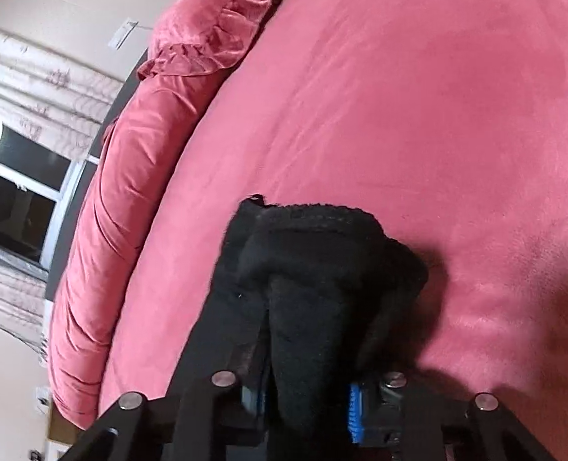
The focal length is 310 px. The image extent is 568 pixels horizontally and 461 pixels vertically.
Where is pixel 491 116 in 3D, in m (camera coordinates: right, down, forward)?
(0.084, -0.048, 0.099)

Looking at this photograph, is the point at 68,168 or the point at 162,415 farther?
the point at 68,168

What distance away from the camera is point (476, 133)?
0.103 metres

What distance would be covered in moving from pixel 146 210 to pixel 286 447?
27.00 inches

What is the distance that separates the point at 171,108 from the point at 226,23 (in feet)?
0.745

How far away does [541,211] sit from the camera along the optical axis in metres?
0.074

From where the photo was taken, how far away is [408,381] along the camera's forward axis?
0.243ft

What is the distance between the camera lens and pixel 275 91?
316 mm

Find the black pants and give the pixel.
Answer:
(319, 269)

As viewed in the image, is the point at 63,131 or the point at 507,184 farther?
the point at 63,131

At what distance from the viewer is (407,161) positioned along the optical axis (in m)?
0.130

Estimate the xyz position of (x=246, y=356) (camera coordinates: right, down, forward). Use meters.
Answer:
(-0.012, 0.037, 0.085)

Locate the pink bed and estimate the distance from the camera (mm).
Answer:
[483,115], 102 mm

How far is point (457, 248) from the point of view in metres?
0.098

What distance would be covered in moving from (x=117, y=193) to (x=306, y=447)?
706mm

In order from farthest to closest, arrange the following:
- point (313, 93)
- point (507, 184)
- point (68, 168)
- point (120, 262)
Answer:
point (68, 168)
point (120, 262)
point (313, 93)
point (507, 184)

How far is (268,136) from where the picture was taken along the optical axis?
0.275m

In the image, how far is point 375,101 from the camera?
16.6 cm

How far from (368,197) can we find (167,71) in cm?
66.4
